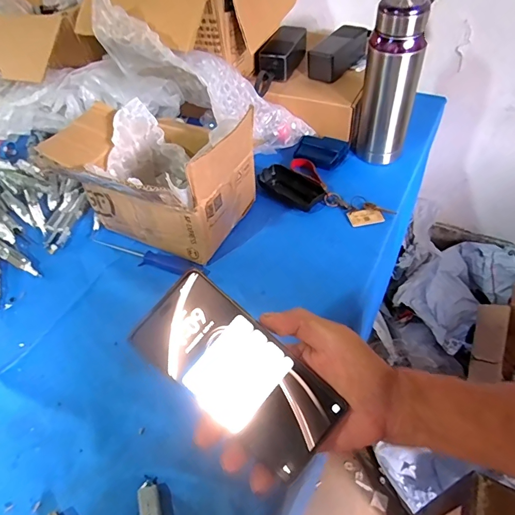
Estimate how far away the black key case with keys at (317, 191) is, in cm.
64.2
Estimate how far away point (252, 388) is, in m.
0.308
